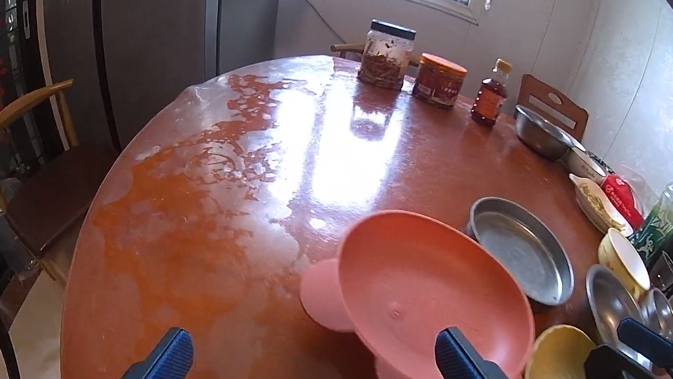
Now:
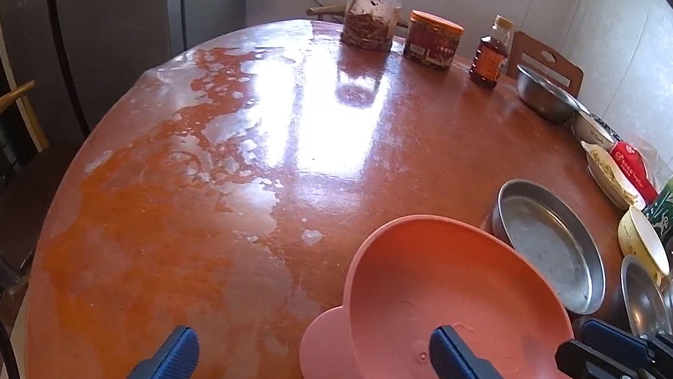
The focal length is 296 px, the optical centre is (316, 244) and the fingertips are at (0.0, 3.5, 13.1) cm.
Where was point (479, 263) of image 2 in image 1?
[448, 253]
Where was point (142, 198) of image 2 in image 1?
[185, 183]
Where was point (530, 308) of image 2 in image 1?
[493, 292]
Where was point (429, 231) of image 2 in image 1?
[406, 223]
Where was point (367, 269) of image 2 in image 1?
[354, 244]
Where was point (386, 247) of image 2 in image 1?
[369, 230]
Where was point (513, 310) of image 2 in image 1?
[478, 293]
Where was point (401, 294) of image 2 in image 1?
[383, 268]
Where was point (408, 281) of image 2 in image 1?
[388, 259]
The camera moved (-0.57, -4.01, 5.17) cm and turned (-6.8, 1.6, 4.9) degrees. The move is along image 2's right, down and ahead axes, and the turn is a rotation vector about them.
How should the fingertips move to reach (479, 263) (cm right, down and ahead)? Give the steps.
Match in image 1: (448, 253)
Lens distortion: noticeable, but triangulation still works here
Corrected for the turn = (448, 253) rotated by (6.8, -1.6, -4.9) degrees = (438, 207)
Disparity in y = 207 - 263 = -56 px
Pixels from centre = 207 - 244 = -37 px
Depth = (focal length * move down - pixels from centre * move ahead) / disparity = (296 * (-4.01) - (-37) * 5.17) / (-56) = (-1186.96 - (-191.29)) / (-56) = -995.67 / (-56) = 17.8 cm
Right of the camera: about 11.0 cm
Down from the camera: about 1.3 cm
Offset = (right, down, depth) - fingertips = (11.0, 1.3, 17.8) - (0.0, 3.5, 13.1) = (11.0, -2.2, 4.7) cm
Between the fingers? no
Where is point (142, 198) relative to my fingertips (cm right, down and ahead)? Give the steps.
Match in image 1: (185, 183)
Lens distortion: noticeable, but triangulation still works here
Corrected for the turn = (185, 183) rotated by (6.8, -1.6, -4.9) degrees = (164, 157)
Disparity in y = 157 - 198 = -41 px
Pixels from centre = 157 - 244 = -87 px
Depth = (focal length * move down - pixels from centre * move ahead) / disparity = (296 * (-4.01) - (-87) * 5.17) / (-41) = (-1186.96 - (-449.79)) / (-41) = -737.17 / (-41) = 18.0 cm
Right of the camera: about -12.2 cm
Down from the camera: about -3.2 cm
Offset = (right, down, depth) - fingertips = (-12.2, -3.2, 18.0) - (0.0, 3.5, 13.1) = (-12.2, -6.7, 4.9) cm
Between the fingers? no
